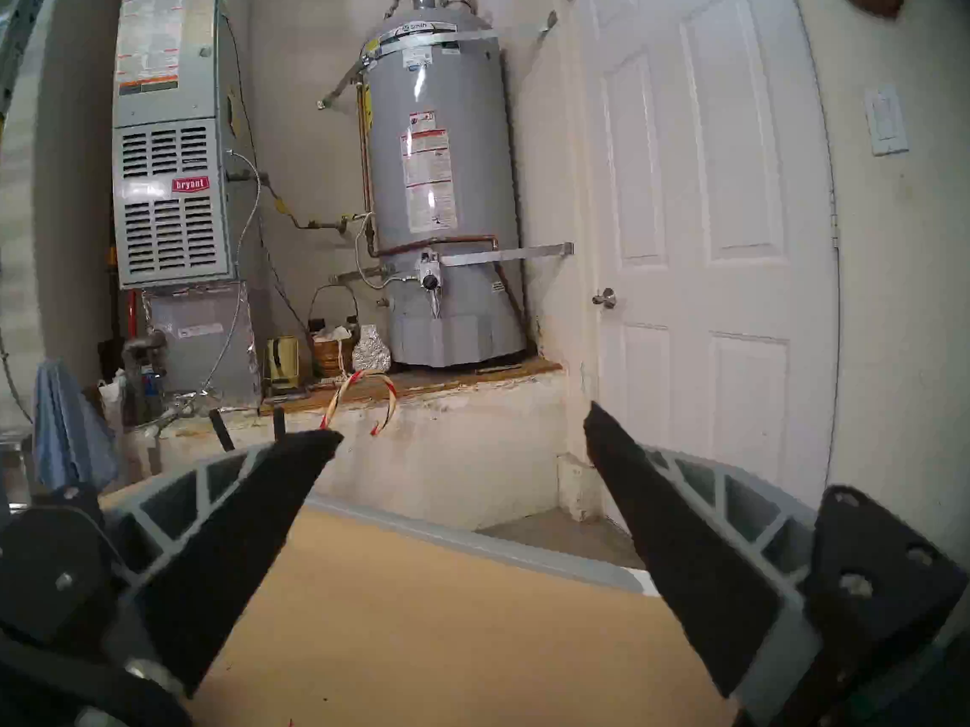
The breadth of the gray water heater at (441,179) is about 58.9 cm.
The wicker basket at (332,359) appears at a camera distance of 163.2 cm.
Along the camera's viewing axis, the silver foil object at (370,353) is 168.6 cm out.
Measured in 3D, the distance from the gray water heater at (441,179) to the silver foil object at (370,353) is 74.6 cm.
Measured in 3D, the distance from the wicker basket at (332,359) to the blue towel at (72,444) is 90.7 cm.
